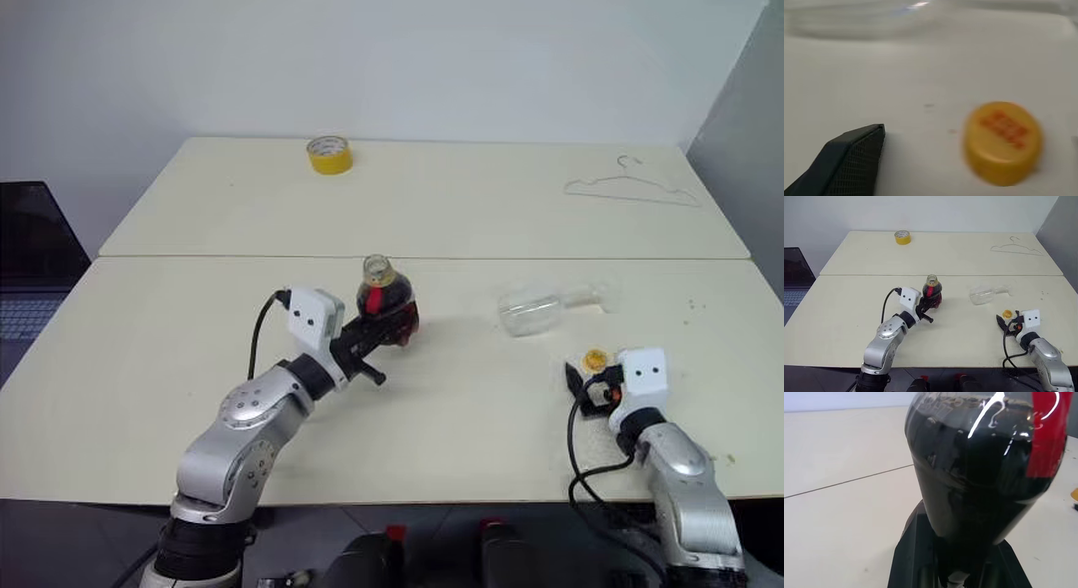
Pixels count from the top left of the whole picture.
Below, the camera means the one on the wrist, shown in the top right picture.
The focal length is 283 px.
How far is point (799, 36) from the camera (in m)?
0.15
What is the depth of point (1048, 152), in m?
0.10
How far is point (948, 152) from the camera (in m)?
0.10
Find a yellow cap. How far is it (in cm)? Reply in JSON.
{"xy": [1003, 141], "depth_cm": 9.1}
